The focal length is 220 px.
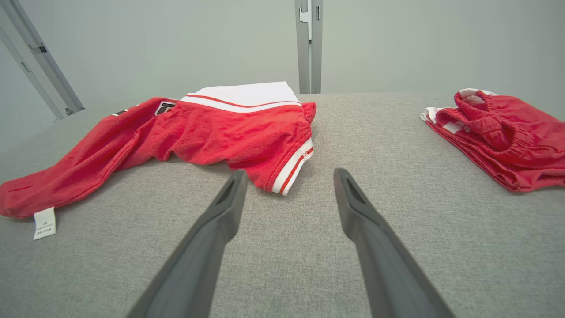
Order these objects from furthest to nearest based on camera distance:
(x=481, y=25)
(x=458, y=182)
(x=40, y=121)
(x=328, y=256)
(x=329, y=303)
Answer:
(x=40, y=121) > (x=481, y=25) > (x=458, y=182) > (x=328, y=256) > (x=329, y=303)

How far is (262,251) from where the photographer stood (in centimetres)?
19.4

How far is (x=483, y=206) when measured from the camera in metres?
0.205

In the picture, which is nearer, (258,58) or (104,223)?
(104,223)

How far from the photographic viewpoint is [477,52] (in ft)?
2.047

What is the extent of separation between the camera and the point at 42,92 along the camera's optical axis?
2.552ft

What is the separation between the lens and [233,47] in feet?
2.376

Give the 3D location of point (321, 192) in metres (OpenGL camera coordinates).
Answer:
(0.042, -0.036, -0.234)

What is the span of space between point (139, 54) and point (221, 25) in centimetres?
34.3

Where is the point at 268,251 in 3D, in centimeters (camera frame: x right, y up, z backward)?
(-1.2, -8.3, -19.3)

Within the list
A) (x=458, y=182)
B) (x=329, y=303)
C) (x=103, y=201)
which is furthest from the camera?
(x=103, y=201)

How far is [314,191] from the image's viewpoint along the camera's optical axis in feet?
0.772

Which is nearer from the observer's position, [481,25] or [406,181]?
[406,181]

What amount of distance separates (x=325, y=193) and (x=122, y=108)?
507 mm

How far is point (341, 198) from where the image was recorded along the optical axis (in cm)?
9.2

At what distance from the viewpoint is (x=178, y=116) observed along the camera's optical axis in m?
0.288

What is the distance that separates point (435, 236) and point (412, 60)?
0.667 meters

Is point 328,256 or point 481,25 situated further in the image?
point 481,25

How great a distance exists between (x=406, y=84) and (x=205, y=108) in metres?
0.696

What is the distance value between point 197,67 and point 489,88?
0.984 metres

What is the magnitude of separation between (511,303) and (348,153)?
0.629 feet

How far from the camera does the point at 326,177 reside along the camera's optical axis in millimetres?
249

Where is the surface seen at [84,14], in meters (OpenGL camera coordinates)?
(-0.691, 0.504, -0.714)
